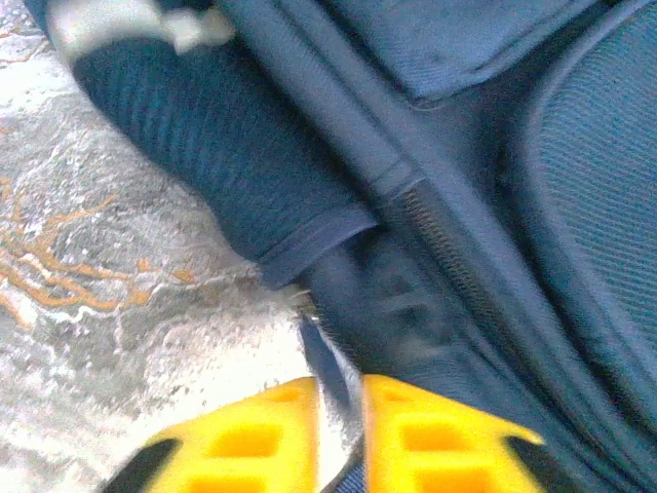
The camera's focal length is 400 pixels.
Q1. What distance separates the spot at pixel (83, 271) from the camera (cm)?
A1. Along the camera's viewing axis, the spot at pixel (83, 271) is 12.7 centimeters out.

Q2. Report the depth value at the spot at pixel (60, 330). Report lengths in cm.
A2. The distance between the lens and the spot at pixel (60, 330) is 12.3 centimeters.

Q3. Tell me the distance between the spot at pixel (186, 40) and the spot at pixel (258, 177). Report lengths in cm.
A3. The vector from the spot at pixel (186, 40) to the spot at pixel (258, 177) has a length of 4.0 centimeters.

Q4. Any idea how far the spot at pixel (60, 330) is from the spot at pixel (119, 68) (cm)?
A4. The 3D distance between the spot at pixel (60, 330) and the spot at pixel (119, 68) comes to 8.1 centimeters.

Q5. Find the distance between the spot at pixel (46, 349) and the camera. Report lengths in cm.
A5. The camera depth at the spot at pixel (46, 349) is 12.2 centimeters.

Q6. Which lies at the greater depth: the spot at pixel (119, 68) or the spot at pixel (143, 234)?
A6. Comparing the spot at pixel (119, 68) with the spot at pixel (143, 234), the object at greater depth is the spot at pixel (143, 234).

